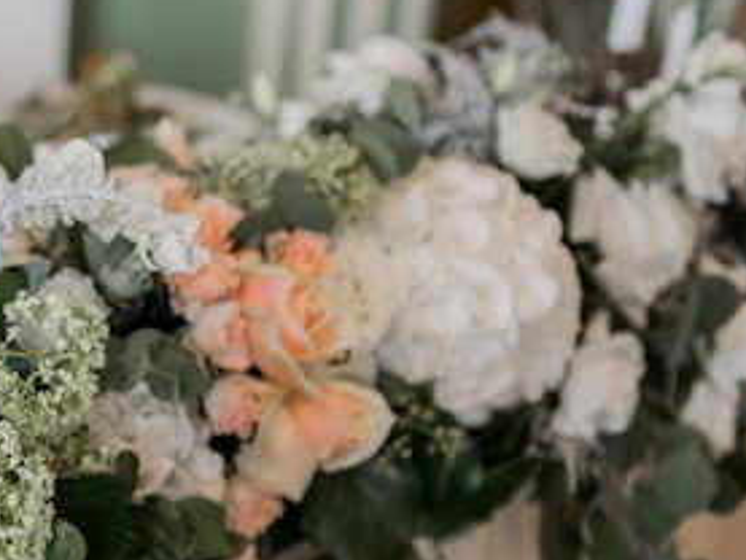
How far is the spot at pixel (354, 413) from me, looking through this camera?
Around 97.5 centimetres
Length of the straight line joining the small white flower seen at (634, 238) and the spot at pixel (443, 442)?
Around 15.7 centimetres
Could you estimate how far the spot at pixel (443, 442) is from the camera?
Around 103.5 centimetres
